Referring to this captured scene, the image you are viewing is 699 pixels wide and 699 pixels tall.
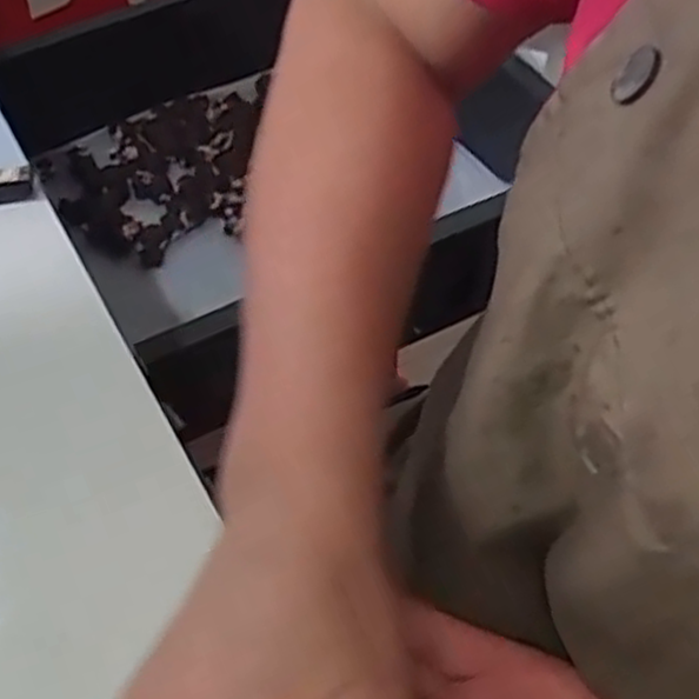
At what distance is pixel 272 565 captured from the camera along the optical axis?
209mm

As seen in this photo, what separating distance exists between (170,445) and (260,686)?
139 millimetres

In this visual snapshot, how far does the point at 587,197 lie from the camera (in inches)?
8.23

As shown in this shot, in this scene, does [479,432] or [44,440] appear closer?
[479,432]

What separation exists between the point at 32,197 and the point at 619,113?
0.267 metres

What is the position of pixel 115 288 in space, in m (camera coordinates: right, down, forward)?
(-0.205, -0.052, 0.738)

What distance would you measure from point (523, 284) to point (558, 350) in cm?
1.9

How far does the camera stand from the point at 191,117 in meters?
0.864

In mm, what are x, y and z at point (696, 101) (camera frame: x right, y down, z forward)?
(68, -49, 190)

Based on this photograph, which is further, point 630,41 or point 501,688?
point 501,688

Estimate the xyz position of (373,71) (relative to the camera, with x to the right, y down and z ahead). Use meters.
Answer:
(0.006, -0.092, 0.300)

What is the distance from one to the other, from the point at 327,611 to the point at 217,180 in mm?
652

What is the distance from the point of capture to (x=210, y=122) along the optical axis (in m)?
0.846

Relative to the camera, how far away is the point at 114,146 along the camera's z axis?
0.840 meters

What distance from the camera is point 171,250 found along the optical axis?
765 millimetres

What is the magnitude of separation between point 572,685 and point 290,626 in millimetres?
109

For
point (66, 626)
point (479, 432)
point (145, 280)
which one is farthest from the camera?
point (145, 280)

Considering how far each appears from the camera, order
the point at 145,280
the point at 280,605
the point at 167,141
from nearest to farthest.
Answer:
the point at 280,605
the point at 145,280
the point at 167,141

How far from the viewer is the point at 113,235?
2.530 ft

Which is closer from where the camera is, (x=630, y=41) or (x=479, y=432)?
(x=630, y=41)

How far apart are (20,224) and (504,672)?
0.887 ft

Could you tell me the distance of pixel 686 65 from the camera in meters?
0.194

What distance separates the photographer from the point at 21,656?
28.1 cm
